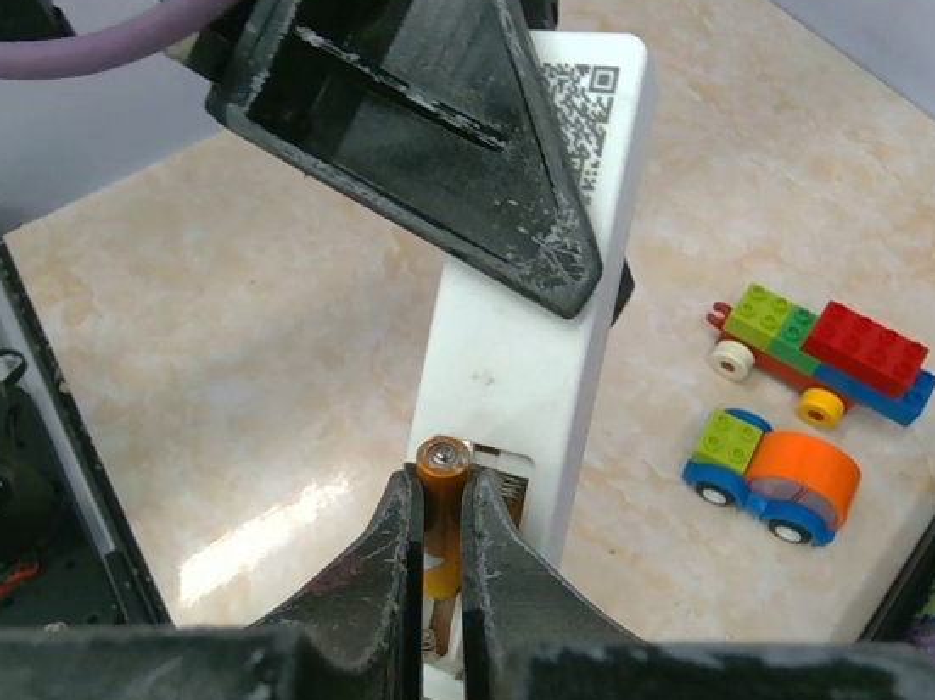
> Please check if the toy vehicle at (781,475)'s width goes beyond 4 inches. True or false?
False.
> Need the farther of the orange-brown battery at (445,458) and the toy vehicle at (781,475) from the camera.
toy vehicle
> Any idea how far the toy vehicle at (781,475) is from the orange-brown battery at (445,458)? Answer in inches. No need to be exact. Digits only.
13
